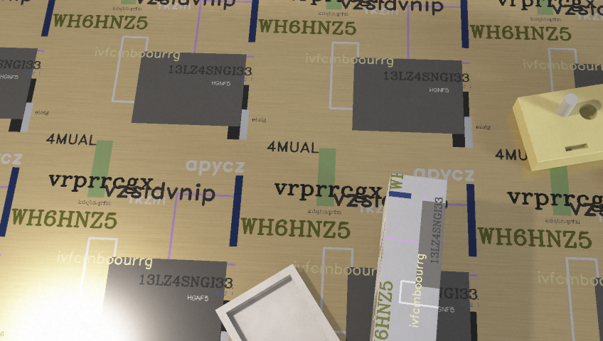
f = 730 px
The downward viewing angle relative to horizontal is 68 degrees.
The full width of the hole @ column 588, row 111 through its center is 17 mm.
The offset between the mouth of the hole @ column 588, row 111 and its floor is 11 mm.
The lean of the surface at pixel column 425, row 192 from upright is 90 degrees.
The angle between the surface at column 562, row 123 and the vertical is 90 degrees.
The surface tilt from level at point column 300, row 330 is 0 degrees.
